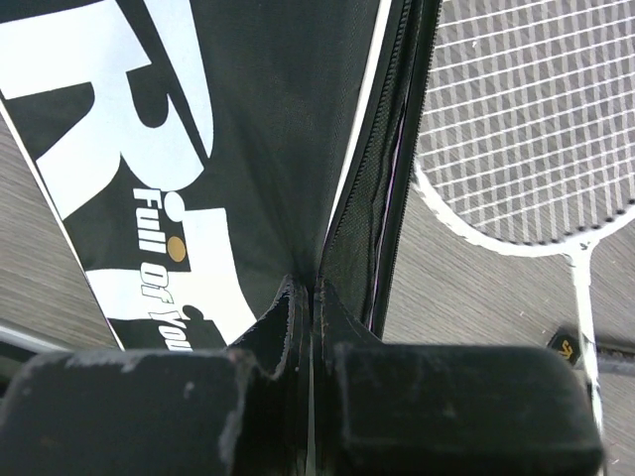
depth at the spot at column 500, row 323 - 31.2 centimeters.
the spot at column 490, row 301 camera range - 30.1 centimeters.
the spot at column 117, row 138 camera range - 17.3 centimeters.
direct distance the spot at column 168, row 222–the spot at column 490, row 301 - 24.3 centimeters.
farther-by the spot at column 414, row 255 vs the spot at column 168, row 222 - 8.7 centimeters.
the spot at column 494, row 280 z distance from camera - 29.3 centimeters.
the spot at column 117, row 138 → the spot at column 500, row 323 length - 29.7 centimeters.
